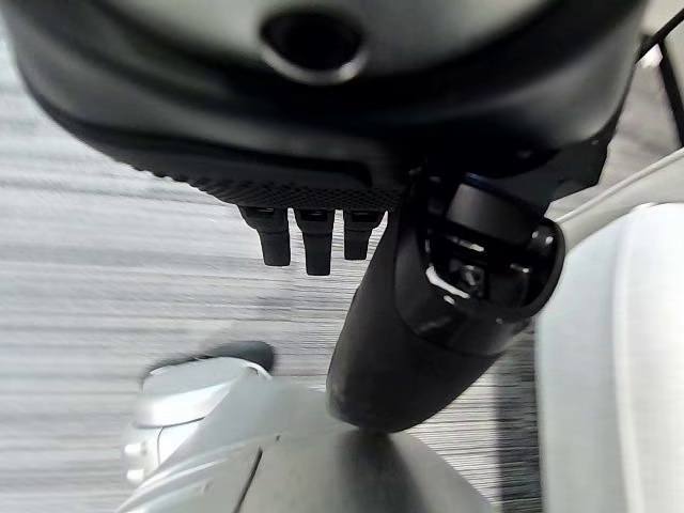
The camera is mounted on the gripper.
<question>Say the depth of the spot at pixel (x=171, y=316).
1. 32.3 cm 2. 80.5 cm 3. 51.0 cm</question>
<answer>3</answer>
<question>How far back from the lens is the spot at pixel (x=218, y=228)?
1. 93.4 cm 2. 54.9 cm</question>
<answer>2</answer>
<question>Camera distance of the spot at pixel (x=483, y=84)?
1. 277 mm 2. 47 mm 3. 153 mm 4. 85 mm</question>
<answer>2</answer>
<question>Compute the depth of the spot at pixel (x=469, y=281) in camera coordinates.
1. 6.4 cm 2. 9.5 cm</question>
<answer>1</answer>
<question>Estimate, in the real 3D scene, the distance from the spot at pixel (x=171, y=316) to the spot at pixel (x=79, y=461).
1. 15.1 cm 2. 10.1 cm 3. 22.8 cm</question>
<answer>3</answer>
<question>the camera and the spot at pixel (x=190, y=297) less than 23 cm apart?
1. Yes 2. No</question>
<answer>2</answer>
